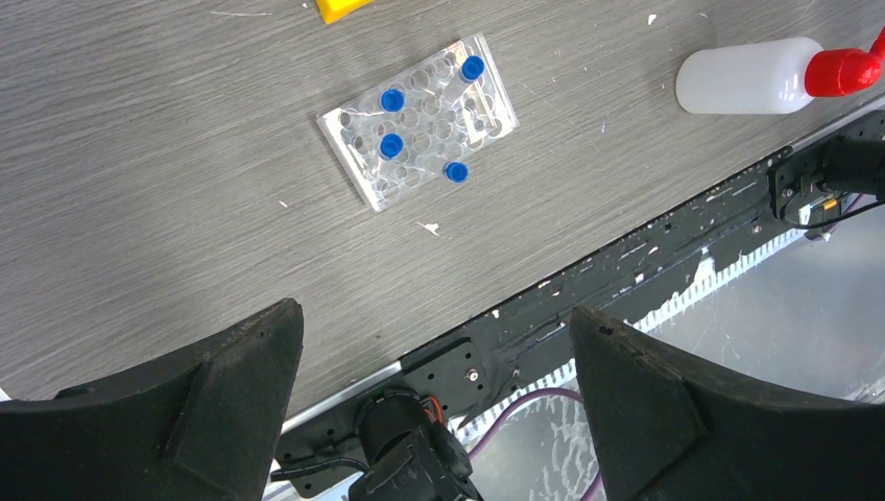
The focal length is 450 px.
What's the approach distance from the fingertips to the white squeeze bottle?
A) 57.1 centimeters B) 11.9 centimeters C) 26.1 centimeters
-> C
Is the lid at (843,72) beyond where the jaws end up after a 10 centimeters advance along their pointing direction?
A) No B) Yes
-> B
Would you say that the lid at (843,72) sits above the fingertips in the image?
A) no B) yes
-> B
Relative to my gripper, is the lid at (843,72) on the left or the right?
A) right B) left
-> A
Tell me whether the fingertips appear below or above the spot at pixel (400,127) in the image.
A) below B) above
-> A
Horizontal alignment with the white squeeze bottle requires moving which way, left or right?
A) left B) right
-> B
